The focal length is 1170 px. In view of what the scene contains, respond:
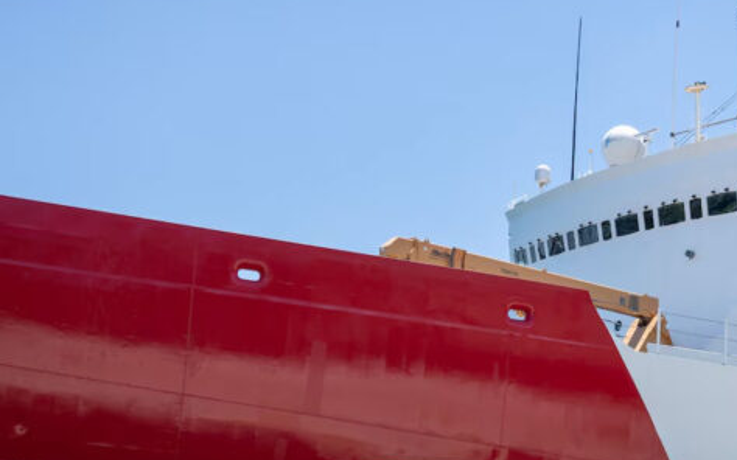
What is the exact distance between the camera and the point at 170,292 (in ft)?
25.4

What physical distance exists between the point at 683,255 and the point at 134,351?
9.58 metres

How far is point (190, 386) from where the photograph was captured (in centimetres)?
768

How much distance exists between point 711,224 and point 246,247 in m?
8.94

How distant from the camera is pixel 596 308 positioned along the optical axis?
30.6 ft

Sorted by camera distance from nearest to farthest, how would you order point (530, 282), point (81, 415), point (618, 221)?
1. point (81, 415)
2. point (530, 282)
3. point (618, 221)

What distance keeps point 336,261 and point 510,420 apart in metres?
1.79

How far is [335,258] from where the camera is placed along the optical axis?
8.18 m

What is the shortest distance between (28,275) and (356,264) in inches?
83.4

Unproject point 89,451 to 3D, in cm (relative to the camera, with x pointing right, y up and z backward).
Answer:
(-169, -137, -743)

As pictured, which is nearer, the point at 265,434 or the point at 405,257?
the point at 265,434

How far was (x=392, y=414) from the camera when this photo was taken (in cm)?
820

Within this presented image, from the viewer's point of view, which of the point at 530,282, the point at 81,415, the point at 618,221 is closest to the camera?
the point at 81,415

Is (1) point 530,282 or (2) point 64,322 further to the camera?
(1) point 530,282

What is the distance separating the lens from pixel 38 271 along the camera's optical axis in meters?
7.50

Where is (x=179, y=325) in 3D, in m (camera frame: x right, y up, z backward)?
(-1.20, -0.62, -7.73)

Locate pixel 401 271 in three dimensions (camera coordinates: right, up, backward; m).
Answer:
(0.24, -0.30, -8.38)

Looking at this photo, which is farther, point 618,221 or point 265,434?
point 618,221

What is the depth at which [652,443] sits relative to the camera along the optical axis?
9.22m

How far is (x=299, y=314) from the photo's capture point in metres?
8.02

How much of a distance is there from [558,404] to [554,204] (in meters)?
9.06

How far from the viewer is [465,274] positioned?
8.59 meters

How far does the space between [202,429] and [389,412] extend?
1309 millimetres
